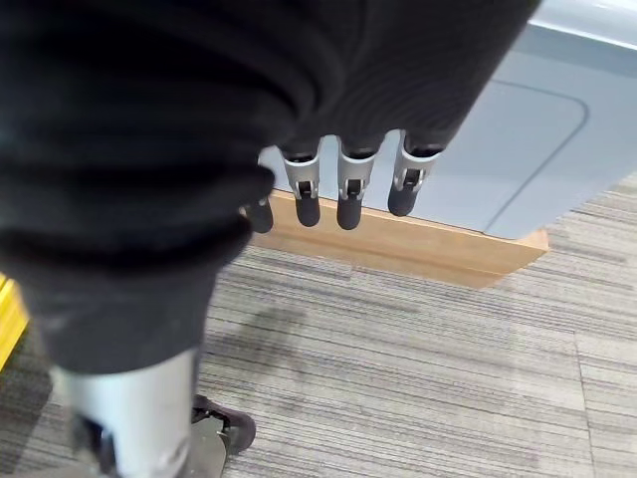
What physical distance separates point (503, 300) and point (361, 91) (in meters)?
0.708

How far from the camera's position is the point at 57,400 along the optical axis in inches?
19.59

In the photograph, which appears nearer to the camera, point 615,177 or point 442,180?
point 615,177

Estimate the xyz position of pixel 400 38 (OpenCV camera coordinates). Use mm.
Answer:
(20, -44, 64)

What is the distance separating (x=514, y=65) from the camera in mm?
235

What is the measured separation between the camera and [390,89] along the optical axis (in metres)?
0.079

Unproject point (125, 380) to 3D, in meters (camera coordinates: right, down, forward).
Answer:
(-0.036, 0.025, 0.063)

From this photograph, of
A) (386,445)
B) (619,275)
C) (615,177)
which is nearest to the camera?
(615,177)

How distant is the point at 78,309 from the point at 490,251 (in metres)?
0.611

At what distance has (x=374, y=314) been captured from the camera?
24.31 inches

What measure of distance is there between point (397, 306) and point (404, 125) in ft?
1.882

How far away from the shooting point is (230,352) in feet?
1.854

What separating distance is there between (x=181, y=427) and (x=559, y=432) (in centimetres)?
72.6

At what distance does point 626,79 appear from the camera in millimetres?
215

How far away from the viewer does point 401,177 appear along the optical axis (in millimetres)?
171

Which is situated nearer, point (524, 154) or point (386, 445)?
point (524, 154)

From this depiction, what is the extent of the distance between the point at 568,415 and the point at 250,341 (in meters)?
0.593

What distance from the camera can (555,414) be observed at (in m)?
0.563

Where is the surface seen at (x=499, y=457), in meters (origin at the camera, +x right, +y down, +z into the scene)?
(0.330, 0.342, 0.527)

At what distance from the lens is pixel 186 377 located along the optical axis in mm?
74

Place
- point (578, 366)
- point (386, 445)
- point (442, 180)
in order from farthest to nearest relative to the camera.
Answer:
point (578, 366), point (386, 445), point (442, 180)

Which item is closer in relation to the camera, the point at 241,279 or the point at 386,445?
the point at 386,445

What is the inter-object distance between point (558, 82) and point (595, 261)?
67.3cm
